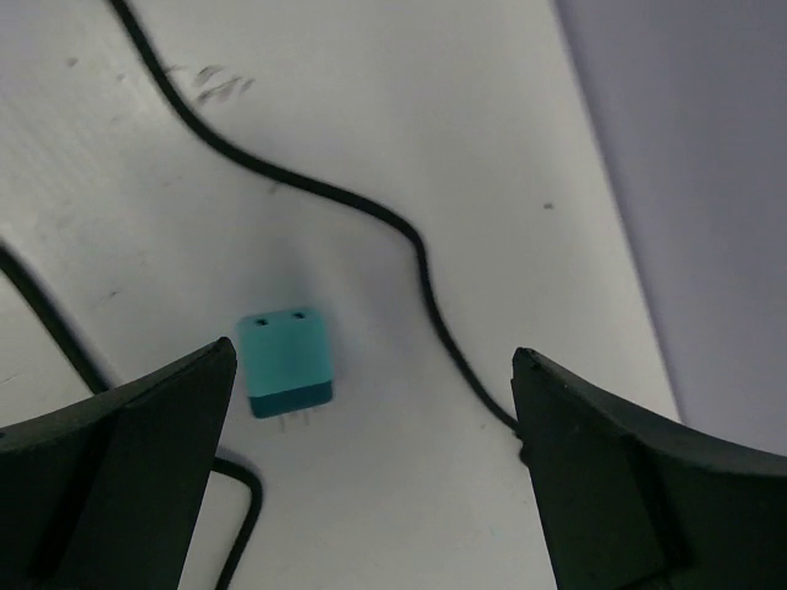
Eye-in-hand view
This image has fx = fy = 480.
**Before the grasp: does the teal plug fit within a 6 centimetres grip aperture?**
Yes.

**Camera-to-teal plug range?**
22.6 centimetres.

